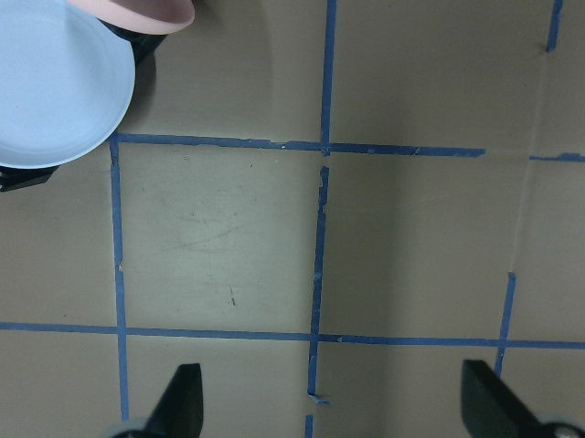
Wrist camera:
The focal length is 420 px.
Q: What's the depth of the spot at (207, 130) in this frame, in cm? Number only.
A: 48.2
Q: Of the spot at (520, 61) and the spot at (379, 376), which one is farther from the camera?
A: spot at (379, 376)
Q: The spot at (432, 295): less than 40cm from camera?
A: no
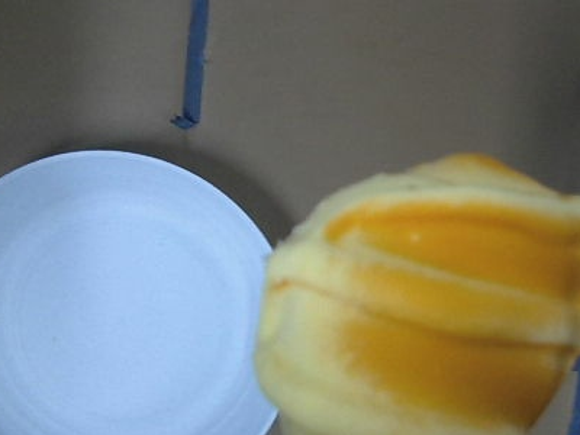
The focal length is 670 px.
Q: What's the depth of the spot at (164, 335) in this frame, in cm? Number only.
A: 39.6
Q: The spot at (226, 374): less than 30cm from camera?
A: no
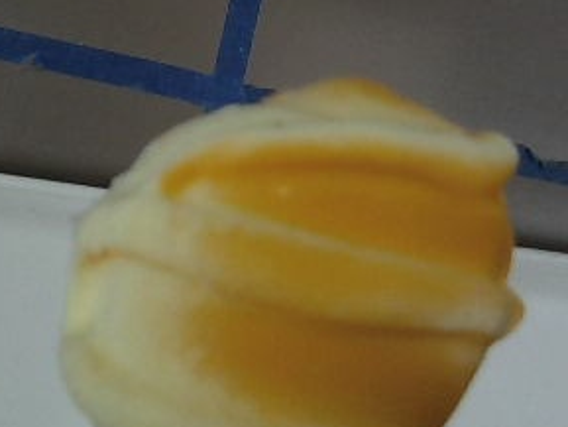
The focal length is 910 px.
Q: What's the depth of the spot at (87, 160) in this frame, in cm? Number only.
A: 28.1
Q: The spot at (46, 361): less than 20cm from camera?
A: no
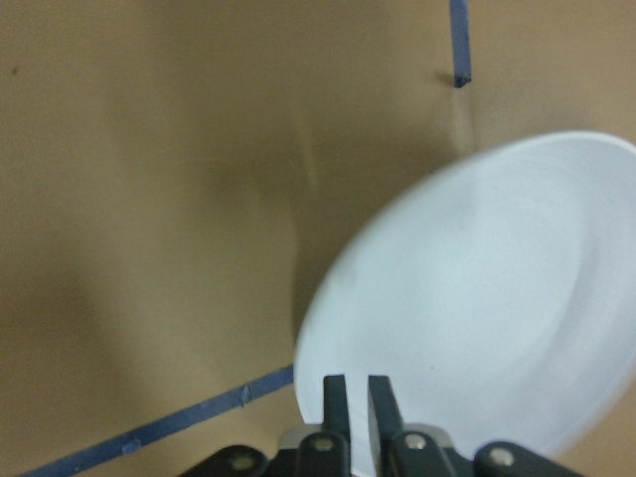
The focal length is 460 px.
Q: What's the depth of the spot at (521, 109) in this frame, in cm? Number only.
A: 23.3
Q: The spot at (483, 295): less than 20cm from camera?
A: no
